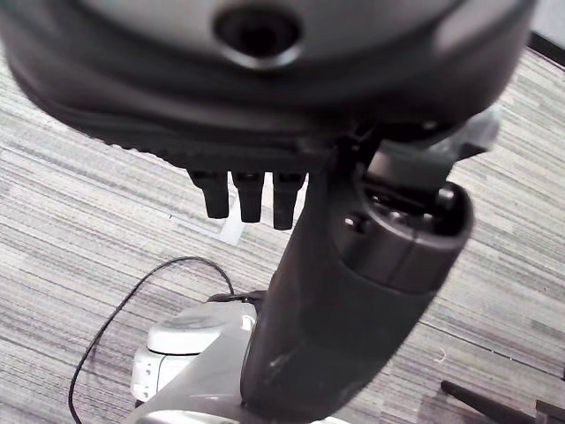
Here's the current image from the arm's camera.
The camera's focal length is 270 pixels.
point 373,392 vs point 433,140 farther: point 373,392
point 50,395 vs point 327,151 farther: point 50,395
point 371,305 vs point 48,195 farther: point 48,195
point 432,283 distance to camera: 6.1 centimeters
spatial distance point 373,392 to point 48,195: 87.6 centimeters
